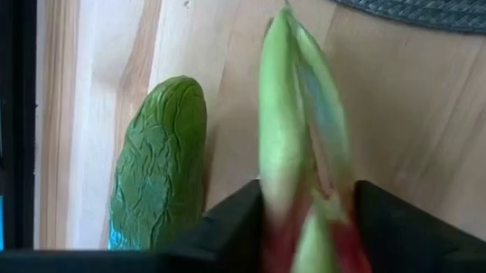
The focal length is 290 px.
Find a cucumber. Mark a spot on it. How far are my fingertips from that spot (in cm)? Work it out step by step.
Where the fingertips would meet: at (314, 194), depth ≈ 11.0 cm
Cucumber: at (159, 174), depth ≈ 12.2 cm
Ahead = object depth − fingertip depth = 12.2 − 11.0 = 1.2 cm
Right of the fingertips ≈ -6.4 cm
Down from the fingertips ≈ -0.6 cm
Total distance = √(ahead² + right² + down²) = √(1.2² + (-6.4)² + (-0.6)²) = 6.5 cm
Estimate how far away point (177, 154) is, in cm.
12.1
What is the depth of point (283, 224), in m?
0.08
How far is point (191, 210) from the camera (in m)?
0.13
